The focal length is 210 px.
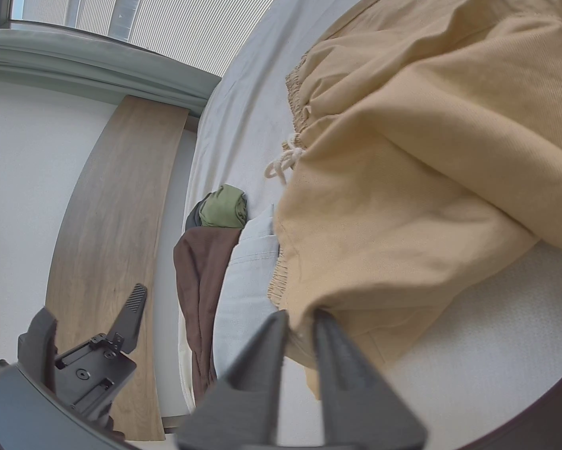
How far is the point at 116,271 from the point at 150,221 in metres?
0.23

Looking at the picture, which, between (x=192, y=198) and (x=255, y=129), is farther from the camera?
(x=192, y=198)

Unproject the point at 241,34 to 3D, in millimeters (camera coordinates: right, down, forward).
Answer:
(-217, -912, 750)

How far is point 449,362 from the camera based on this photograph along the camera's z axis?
81mm

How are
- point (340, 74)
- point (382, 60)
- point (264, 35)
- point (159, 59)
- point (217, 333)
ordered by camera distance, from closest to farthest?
1. point (382, 60)
2. point (340, 74)
3. point (217, 333)
4. point (264, 35)
5. point (159, 59)

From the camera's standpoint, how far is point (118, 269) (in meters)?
0.63

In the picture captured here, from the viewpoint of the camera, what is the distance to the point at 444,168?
6.6cm

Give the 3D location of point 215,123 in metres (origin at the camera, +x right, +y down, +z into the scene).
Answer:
(-0.241, -0.356, 0.671)

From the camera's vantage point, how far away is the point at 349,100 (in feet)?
0.40

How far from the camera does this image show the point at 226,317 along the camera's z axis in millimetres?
253

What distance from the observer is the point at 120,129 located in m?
0.80

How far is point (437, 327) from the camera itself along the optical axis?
0.09 meters

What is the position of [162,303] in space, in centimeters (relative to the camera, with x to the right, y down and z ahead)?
(-42.4, 28.3, 66.9)

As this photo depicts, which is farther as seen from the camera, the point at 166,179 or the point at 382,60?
the point at 166,179

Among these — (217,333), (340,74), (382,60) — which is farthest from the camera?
(217,333)

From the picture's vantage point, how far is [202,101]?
98.6 cm

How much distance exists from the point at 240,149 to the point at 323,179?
329 mm

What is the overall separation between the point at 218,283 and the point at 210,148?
0.49m

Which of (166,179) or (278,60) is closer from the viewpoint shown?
(278,60)

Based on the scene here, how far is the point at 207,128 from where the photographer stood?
775mm

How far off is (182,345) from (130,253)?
0.38 metres

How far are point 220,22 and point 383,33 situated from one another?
101.8 centimetres

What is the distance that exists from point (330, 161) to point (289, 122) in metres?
0.18
